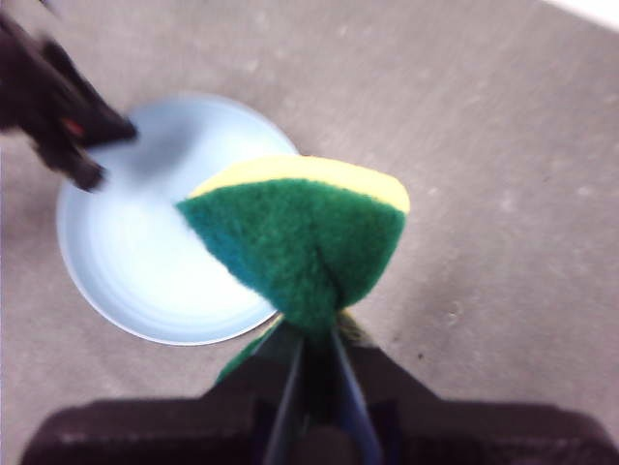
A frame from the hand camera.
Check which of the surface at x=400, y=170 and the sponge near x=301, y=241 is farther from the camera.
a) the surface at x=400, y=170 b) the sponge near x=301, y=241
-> a)
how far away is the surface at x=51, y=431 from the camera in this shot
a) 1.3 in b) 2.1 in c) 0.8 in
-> b)
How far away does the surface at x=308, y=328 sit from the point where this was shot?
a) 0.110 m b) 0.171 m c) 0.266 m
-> a)
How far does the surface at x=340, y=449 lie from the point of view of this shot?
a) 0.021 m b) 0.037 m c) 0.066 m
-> c)
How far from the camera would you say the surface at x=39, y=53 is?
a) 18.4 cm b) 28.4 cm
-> b)
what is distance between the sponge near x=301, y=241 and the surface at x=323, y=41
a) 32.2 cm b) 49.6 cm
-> b)
